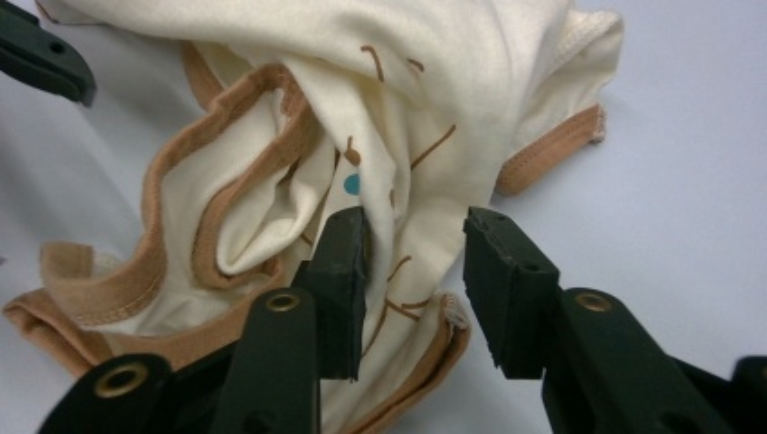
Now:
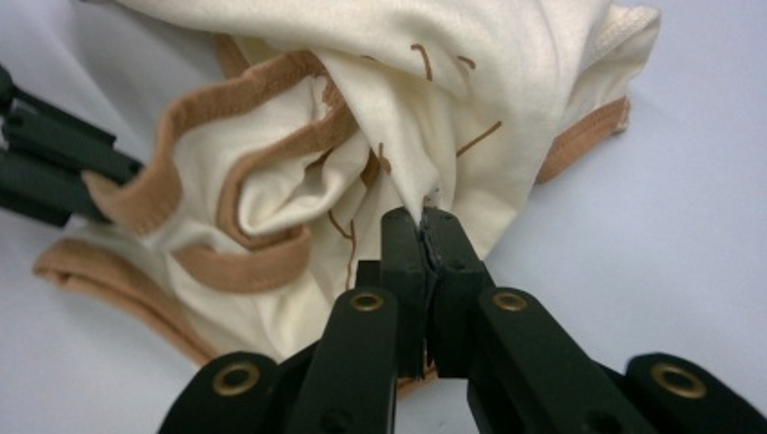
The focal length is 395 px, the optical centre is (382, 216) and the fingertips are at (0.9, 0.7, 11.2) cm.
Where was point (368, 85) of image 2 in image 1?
[327, 85]
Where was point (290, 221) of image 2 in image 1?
[265, 253]
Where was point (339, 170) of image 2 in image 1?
[308, 187]
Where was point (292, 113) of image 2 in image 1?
[256, 134]
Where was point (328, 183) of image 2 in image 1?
[298, 203]
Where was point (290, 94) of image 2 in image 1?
[252, 114]
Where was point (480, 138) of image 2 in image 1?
[438, 143]
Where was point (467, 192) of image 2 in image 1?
[429, 199]
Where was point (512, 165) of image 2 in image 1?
[470, 169]
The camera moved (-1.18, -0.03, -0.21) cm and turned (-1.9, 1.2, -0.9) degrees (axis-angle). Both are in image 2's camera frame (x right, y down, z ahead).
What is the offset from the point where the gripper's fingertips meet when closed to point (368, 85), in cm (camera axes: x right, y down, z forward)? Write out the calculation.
Same point in image 1: (327, 85)
Lens distortion: small
With the camera's turn undone = (327, 85) rotated by (1.9, -1.2, 0.9) degrees = (320, 69)
Disparity in x = 320 - 368 = -48 px
Pixels from centre = 320 - 382 = -62 px
Depth = (focal length × move right - pixels from centre × move ahead) / disparity = (395 × (-1.18) - (-62) × (-0.21)) / (-48) = (-466.1 - 13.02) / (-48) = -479.12 / (-48) = 10.0 cm
Right of the camera = (x - centre x) × depth / focal length = (368 - 382) × 10.0 / 395 = -0.4 cm
Down from the camera = (y - centre y) × depth / focal length = (85 - 216) × 10.0 / 395 = -3.3 cm
Offset = (right, down, depth) - fingertips = (-0.4, -3.3, 10.0) - (0.9, 0.7, 11.2) = (-1.3, -4.0, -1.2) cm
Between the fingers? no
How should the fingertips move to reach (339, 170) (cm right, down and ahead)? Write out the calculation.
Same point in image 1: (308, 187)
Lens distortion: small
With the camera's turn undone = (308, 187) rotated by (1.9, -1.2, 0.9) degrees = (300, 172)
Disparity in x = 300 - 339 = -39 px
Pixels from centre = 300 - 382 = -82 px
Depth = (focal length × move right - pixels from centre × move ahead) / disparity = (395 × (-1.18) - (-82) × (-0.21)) / (-39) = (-466.1 - 17.22) / (-39) = -483.32 / (-39) = 12.4 cm
Right of the camera = (x - centre x) × depth / focal length = (339 - 382) × 12.4 / 395 = -1.3 cm
Down from the camera = (y - centre y) × depth / focal length = (170 - 216) × 12.4 / 395 = -1.4 cm
Offset = (right, down, depth) - fingertips = (-1.3, -1.4, 12.4) - (0.9, 0.7, 11.2) = (-2.2, -2.1, 1.2) cm
Between the fingers? no
